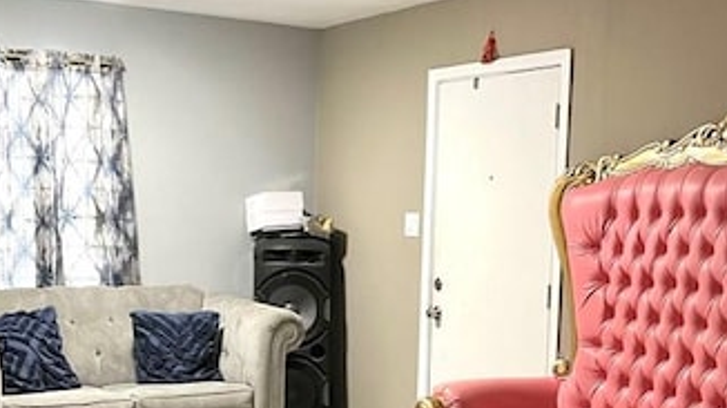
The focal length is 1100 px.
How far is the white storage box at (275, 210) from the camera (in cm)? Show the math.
Opposite edges: (244, 214), (305, 208)
True size ≈ 34.0 cm
Size in the image = √((305 − 244)² + (214 − 208)²) = 61 px
Depth = focal length × true size / size in the image = 1100 × 34.0 / 61 = 613.1 cm
